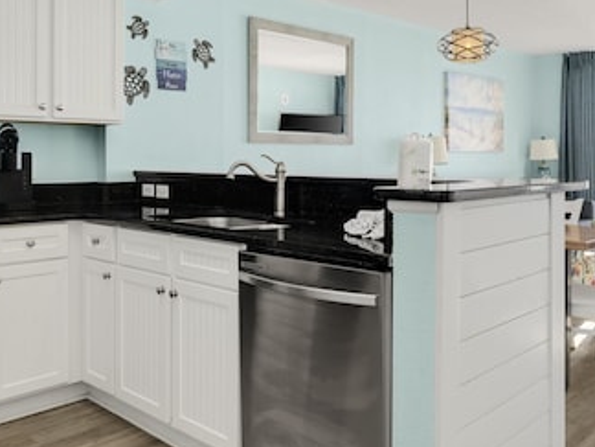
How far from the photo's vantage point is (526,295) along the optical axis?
2089mm

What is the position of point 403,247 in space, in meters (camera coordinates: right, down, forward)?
(0.29, 0.06, 1.80)

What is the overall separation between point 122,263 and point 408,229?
1.57m

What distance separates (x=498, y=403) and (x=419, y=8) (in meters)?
4.22

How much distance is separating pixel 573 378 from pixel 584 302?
0.43 m

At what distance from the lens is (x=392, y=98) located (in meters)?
6.00

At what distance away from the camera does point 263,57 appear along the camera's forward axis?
15.7ft

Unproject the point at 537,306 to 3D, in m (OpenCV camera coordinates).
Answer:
(0.79, 0.27, 2.16)

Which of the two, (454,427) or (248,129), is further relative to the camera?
(248,129)

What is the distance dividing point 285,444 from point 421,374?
0.63 m

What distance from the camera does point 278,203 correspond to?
292 cm

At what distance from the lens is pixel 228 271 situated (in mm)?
2345

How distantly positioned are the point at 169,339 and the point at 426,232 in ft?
4.33

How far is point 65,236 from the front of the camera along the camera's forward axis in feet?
10.3

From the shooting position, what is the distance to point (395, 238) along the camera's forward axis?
182 cm

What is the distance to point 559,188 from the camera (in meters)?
2.18

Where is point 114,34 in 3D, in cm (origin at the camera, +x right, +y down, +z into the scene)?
(-101, -105, 354)

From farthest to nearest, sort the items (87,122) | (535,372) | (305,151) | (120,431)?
1. (305,151)
2. (87,122)
3. (120,431)
4. (535,372)

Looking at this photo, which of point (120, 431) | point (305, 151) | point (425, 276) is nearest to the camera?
point (425, 276)

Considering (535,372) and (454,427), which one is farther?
(535,372)

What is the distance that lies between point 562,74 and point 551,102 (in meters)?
0.37

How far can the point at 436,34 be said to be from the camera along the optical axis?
6.49 m

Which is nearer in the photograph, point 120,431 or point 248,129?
point 120,431
